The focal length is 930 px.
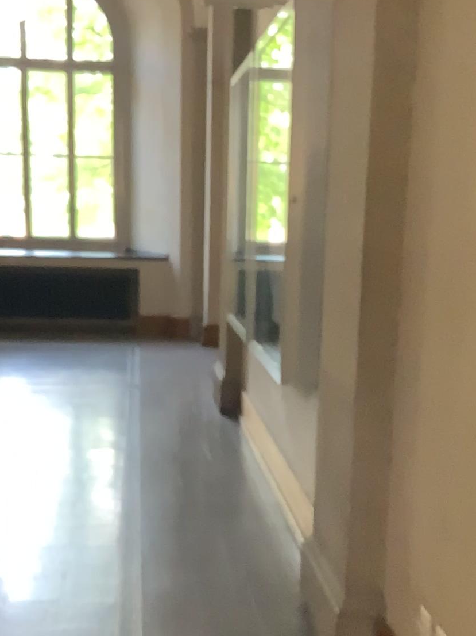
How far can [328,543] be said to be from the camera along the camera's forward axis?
2.87 m

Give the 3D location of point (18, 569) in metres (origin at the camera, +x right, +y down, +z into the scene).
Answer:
(-0.85, 0.97, 3.51)

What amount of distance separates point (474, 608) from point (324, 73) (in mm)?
1947

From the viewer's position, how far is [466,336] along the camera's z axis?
2.12 m

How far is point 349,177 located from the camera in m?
2.76

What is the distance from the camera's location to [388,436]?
8.72 ft

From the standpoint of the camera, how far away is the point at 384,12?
2.61 meters

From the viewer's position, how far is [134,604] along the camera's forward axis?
3235 mm

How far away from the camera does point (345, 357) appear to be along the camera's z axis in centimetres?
273

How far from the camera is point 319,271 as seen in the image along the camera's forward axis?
329 centimetres

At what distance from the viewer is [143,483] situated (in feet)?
15.3

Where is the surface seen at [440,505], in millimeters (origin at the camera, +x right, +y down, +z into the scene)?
(500, 461, 2263)

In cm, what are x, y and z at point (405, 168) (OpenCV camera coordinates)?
(45, -40, 253)
